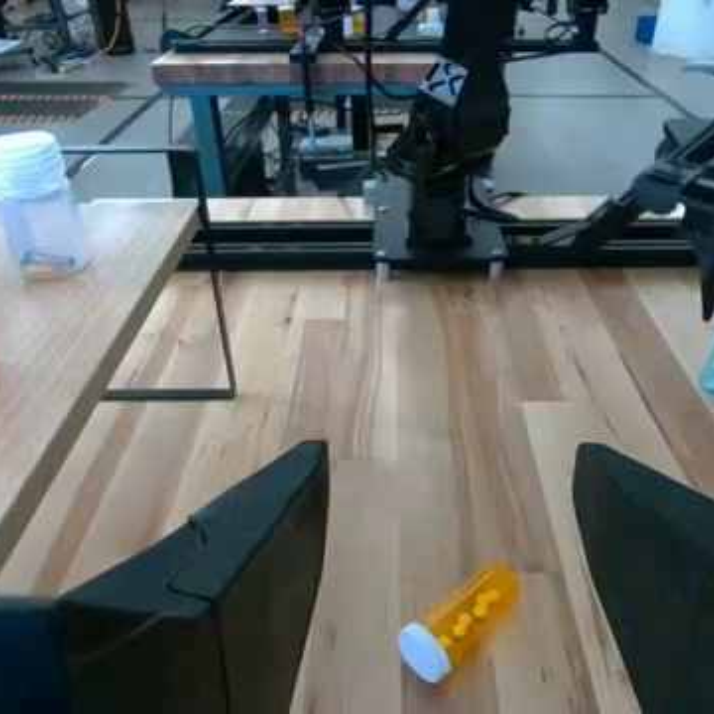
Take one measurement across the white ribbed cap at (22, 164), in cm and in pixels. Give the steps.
True span ≈ 2.9 cm
Edge pixels: (16, 133), (29, 197)
Span in the image = √((29 − 16)² + (197 − 133)²) = 65 px
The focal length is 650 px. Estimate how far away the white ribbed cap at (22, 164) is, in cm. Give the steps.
Depth = focal length × true span ÷ span in the image = 650 × 2.9 ÷ 65 = 29.0 cm
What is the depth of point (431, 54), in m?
1.55
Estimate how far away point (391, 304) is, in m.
0.58
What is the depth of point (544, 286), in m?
0.61
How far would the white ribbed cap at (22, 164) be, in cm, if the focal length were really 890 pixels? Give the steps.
Depth = focal length × true span ÷ span in the image = 890 × 2.9 ÷ 65 = 39.7 cm
